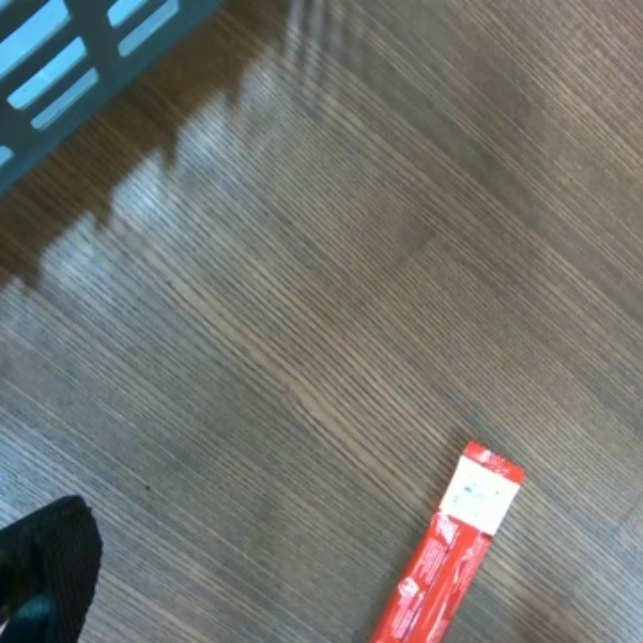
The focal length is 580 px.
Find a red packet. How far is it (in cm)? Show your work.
Position in the image: (484, 484)
Opposite edges: (423, 541), (477, 568)
Apparent size = √((477 - 423)² + (568 - 541)²) = 60 px
Physical size ≈ 2.8 cm
Distance from the camera = focal length · physical size / apparent size = 580 · 2.8 / 60 = 27.1 cm
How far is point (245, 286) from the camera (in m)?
0.245
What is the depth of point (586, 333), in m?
0.279
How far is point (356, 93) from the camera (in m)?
0.260
